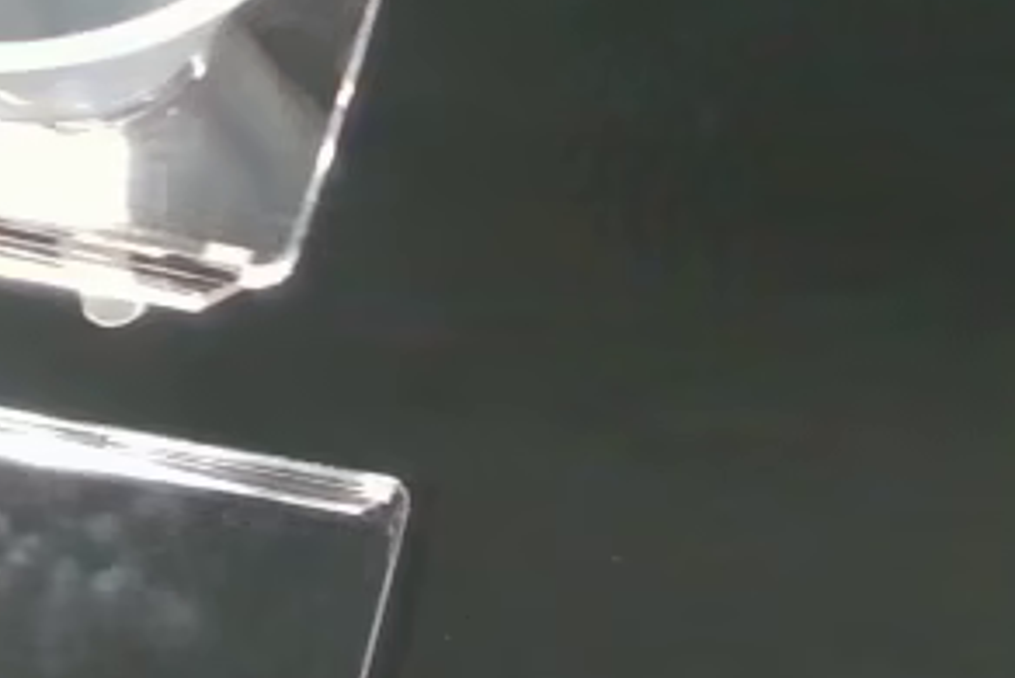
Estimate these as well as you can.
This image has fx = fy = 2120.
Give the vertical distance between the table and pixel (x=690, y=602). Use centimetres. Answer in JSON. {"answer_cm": 0.0}
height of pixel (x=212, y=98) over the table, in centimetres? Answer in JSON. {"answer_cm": 18.0}
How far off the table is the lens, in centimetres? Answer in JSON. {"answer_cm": 38.6}
